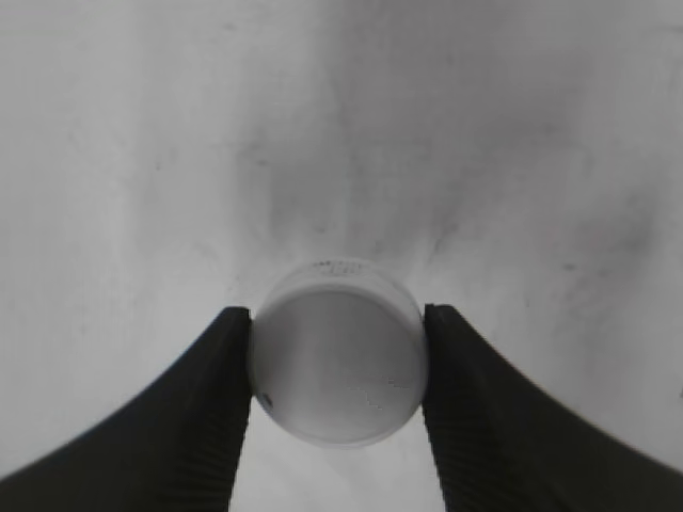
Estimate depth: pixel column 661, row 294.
13.9cm
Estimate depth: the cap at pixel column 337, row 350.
11.2cm
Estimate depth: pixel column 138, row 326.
14.8cm
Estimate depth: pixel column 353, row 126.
13.2cm
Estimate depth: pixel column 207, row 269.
14.3cm
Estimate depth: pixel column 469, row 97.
13.0cm
